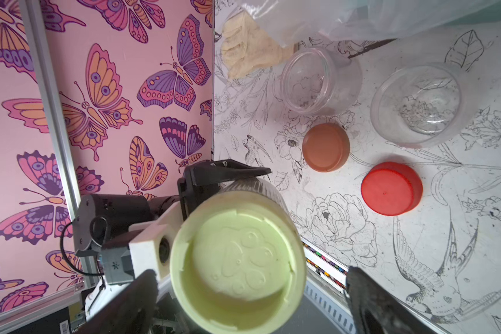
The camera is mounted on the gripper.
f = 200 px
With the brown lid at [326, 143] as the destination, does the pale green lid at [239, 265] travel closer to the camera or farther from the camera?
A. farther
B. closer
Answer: A
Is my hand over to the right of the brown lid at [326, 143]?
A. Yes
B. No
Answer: B
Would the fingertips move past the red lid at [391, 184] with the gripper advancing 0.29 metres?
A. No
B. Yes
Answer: B
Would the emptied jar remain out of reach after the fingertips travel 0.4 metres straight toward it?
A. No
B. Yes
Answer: A
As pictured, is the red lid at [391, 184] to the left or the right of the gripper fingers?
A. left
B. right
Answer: B
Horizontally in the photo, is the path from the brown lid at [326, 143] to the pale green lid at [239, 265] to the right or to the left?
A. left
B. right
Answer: A
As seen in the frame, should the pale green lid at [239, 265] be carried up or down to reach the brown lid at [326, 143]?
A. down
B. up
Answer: B
